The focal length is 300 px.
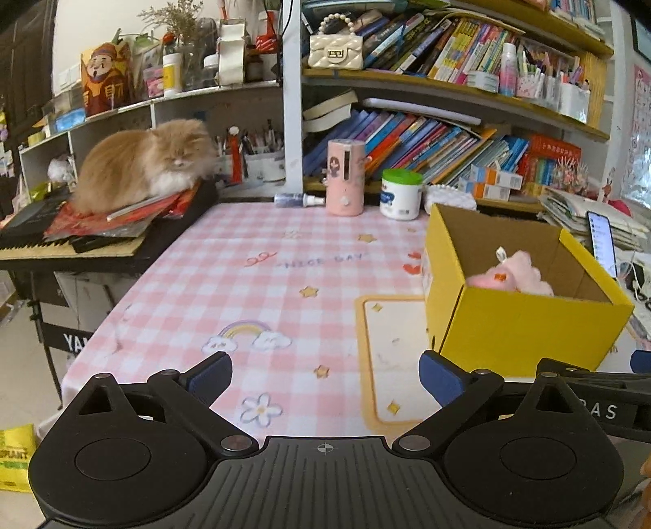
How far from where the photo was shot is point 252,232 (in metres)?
0.580

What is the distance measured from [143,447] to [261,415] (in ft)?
0.751

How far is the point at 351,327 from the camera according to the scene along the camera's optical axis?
36.5cm

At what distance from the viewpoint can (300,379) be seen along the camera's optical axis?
0.979 feet

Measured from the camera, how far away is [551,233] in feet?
1.263

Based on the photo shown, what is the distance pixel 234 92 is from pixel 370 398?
973mm

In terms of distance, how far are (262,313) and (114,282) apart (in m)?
0.954

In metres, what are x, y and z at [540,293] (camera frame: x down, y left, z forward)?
(0.017, -0.288, 0.338)

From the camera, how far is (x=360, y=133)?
704mm

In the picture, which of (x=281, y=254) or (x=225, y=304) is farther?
(x=281, y=254)

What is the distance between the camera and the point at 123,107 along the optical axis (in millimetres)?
635

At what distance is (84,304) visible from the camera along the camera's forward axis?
3.412ft

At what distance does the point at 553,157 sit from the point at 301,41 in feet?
2.542

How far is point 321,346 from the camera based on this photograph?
0.338m

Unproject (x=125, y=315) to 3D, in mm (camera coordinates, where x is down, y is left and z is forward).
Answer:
(50, 291, 367)

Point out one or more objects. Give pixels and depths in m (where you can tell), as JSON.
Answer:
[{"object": "spray bottle", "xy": [299, 200], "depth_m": 0.682}, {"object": "white jar", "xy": [401, 194], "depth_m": 0.609}, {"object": "tablecloth", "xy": [244, 285], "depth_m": 0.435}, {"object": "orange cat", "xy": [147, 163], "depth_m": 0.564}, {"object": "plush", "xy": [513, 277]}, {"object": "pink cylinder", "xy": [345, 177], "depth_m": 0.605}]

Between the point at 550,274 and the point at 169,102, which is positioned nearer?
the point at 550,274

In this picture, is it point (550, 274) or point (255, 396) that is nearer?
point (255, 396)
